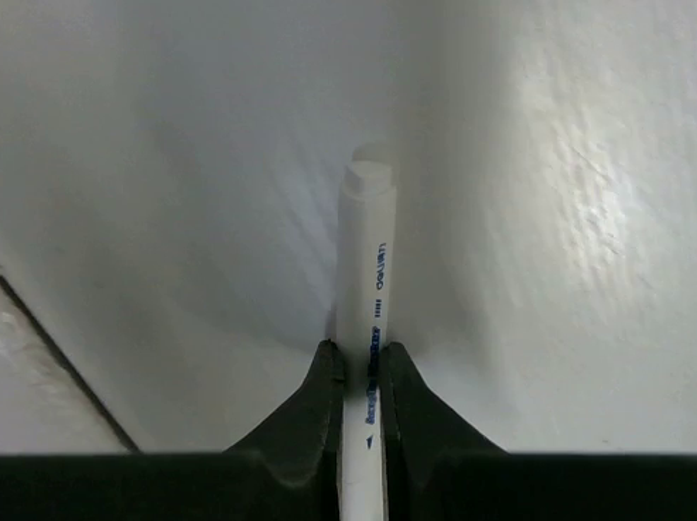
**Question:** Could you estimate how far point (x=348, y=428) is from the camera, in cm? Reply in plain English.
**Answer:** It's 15.3 cm away.

**Question:** does point (x=571, y=212) sit further than 21 cm away from the lens
True or false?
**Answer:** false

**Question:** What distance separates point (x=41, y=247) from the camera, in cm? Reply in plain English.
**Answer:** The camera is 15.0 cm from point (x=41, y=247).

**Question:** Between point (x=252, y=374) and point (x=354, y=108), which is further from where the shot was taken? Reply in plain English.
**Answer:** The farther one is point (x=252, y=374).

**Question:** What's the depth to point (x=301, y=302), in cm? Reply in plain English.
**Answer:** Around 14.5 cm.

**Question:** What's the depth to point (x=675, y=50), in cm? Reply in plain English.
**Answer:** Maybe 10.5 cm.

